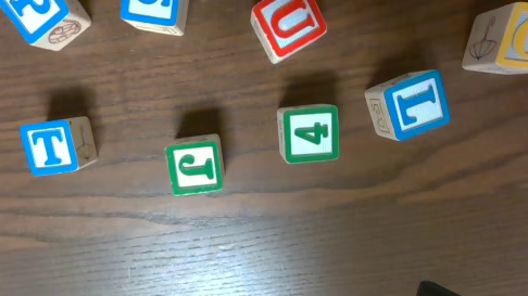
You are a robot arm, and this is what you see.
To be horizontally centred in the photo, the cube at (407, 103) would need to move left.
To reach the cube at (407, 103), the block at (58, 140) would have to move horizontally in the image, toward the right.
